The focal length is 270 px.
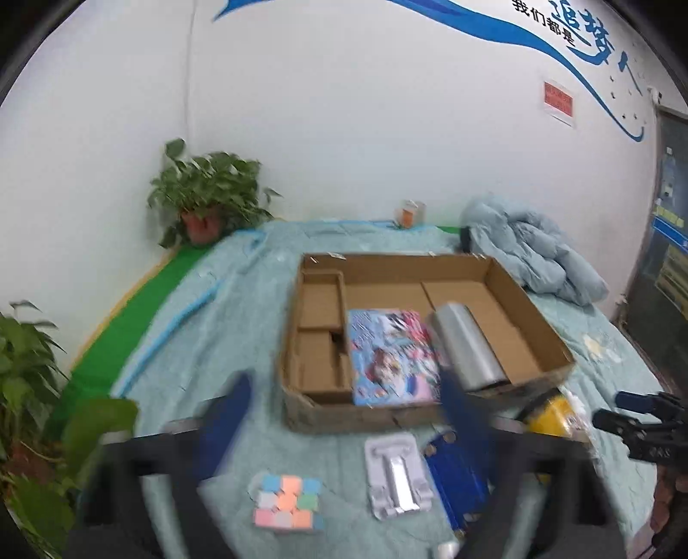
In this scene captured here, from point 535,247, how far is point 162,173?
1.196 metres

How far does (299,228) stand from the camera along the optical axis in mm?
920

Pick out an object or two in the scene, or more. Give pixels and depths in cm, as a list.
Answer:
- shallow brown cardboard box (517, 315): 46.9 cm
- colourful printed game box (391, 357): 38.3 cm
- shiny silver metal cylinder (466, 346): 34.3 cm

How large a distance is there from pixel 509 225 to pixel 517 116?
70.3 cm

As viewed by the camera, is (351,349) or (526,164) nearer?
(351,349)

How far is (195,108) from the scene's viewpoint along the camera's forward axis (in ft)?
2.382

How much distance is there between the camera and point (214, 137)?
0.814m

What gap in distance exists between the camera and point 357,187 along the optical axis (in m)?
0.978

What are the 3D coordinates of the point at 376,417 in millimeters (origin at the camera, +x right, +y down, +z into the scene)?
(39, 143, 293)

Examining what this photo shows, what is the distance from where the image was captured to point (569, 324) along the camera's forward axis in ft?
1.590

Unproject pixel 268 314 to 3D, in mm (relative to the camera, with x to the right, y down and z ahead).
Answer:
(-153, 33, 522)

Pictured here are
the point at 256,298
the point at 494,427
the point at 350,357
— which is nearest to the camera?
the point at 494,427

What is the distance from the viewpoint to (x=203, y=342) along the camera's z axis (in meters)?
0.421

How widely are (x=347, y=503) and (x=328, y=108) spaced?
1096 millimetres

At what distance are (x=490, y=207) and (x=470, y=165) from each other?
0.406m

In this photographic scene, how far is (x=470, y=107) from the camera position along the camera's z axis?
30.88 inches

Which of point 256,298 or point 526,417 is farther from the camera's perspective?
point 256,298

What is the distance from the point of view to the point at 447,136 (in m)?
0.861
